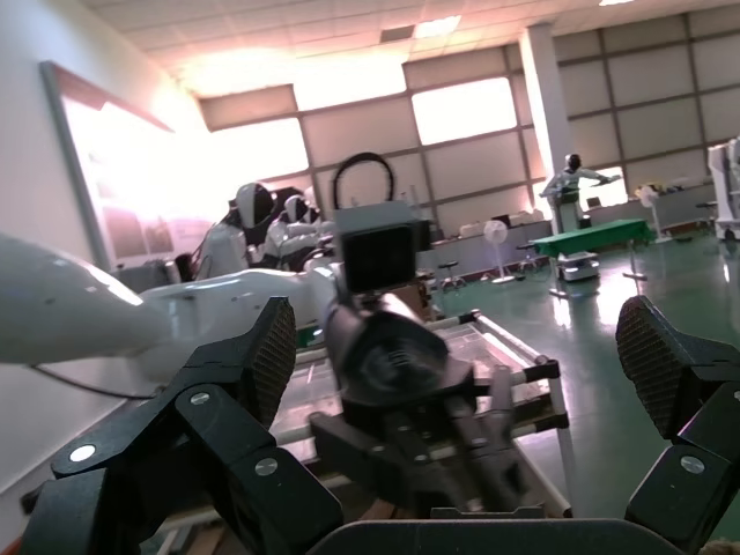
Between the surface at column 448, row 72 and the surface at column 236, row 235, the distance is 5.88 m.
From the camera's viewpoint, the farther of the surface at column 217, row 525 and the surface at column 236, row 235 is the surface at column 236, row 235.
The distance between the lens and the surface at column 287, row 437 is 1.02 m.
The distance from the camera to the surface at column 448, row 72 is 7.18 m.
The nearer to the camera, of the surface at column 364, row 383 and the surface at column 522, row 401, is the surface at column 364, row 383.
